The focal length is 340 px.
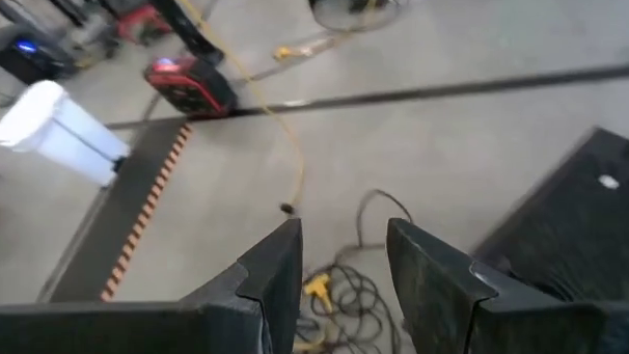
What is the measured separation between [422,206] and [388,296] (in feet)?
1.25

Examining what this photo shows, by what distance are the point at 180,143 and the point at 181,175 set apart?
0.952 feet

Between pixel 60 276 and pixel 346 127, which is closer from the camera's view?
pixel 346 127

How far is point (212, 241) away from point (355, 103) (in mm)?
1033

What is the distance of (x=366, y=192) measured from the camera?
148.8 centimetres

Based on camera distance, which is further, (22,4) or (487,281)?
(22,4)

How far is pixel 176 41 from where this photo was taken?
10.100 feet

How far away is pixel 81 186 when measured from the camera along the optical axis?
7.974 feet

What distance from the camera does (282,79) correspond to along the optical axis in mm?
2163

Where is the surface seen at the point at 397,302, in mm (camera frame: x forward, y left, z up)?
(1200, -295, -449)

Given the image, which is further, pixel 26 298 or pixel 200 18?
pixel 200 18

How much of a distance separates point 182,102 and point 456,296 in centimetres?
238.2

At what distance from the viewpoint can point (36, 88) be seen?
207.9 centimetres

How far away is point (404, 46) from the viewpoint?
1.89 meters

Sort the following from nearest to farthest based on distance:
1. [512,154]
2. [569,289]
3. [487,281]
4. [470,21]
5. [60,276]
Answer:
[487,281] → [569,289] → [512,154] → [470,21] → [60,276]

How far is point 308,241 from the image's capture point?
147.6cm

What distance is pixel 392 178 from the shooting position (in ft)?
4.83

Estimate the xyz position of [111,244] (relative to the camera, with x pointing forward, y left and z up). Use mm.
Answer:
(1962, 1195, -397)

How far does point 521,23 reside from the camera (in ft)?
5.40

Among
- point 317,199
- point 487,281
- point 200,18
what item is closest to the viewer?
point 487,281

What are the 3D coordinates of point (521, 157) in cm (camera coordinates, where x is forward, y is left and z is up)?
(129.6, -80.3, 7.6)

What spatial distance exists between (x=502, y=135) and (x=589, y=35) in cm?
62.9

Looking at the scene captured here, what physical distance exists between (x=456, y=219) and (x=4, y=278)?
9.178ft
